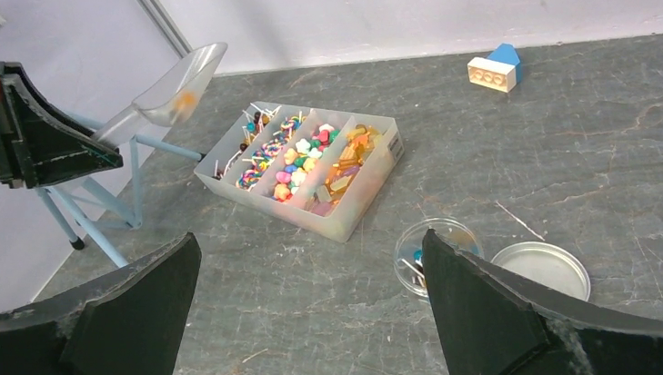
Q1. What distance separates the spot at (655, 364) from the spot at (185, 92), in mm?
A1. around 426 mm

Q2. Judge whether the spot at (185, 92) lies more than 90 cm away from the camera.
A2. no

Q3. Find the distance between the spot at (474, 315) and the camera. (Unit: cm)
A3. around 10.2 cm

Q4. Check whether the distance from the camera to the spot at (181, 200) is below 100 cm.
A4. yes

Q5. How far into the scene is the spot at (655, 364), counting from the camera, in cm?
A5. around 5.1 cm

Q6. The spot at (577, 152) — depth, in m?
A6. around 0.455 m

